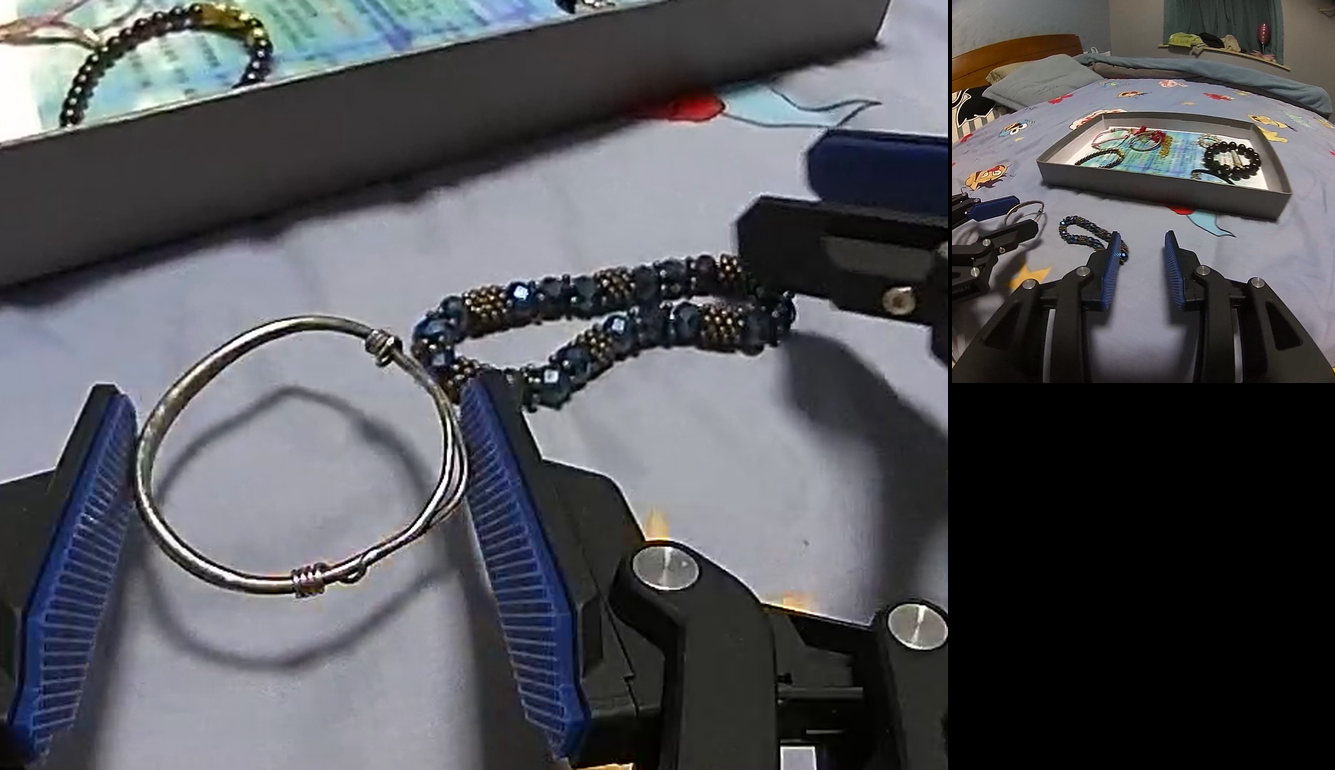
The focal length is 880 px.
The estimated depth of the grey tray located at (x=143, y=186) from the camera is 16.2 centimetres.
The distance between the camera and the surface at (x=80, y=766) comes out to 10.7 centimetres.
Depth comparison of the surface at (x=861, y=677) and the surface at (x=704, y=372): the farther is the surface at (x=704, y=372).
